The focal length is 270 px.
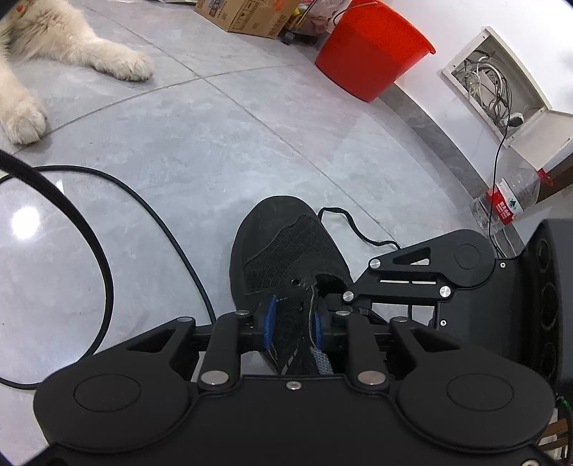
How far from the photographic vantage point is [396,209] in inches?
18.11

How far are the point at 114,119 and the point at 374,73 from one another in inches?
27.59

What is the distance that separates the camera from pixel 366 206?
0.408 metres

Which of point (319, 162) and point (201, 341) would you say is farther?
point (319, 162)

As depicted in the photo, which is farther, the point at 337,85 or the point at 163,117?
the point at 337,85

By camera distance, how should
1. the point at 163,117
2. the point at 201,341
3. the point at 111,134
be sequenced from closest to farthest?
the point at 201,341 < the point at 111,134 < the point at 163,117

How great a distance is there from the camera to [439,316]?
0.139m

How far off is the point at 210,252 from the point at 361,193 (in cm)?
27.9

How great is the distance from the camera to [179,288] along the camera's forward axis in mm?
194

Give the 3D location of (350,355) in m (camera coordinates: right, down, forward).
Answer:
(0.017, 0.035, 0.072)

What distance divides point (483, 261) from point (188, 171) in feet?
0.897

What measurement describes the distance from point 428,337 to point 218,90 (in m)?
0.425

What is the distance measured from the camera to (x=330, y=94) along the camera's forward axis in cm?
62.0

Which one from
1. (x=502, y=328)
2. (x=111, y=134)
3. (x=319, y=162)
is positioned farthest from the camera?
(x=319, y=162)

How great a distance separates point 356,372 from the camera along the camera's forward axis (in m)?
0.061

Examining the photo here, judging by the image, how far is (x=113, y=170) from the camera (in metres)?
0.207

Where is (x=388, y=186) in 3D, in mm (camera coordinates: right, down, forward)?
(184, -95, 496)

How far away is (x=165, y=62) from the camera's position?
340mm

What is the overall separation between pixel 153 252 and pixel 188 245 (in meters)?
0.032

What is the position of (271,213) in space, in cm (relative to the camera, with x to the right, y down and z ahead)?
(-1.7, -1.6, 20.1)

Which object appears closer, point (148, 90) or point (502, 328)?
point (502, 328)

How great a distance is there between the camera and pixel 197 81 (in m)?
0.354

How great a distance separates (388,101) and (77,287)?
1.106 m
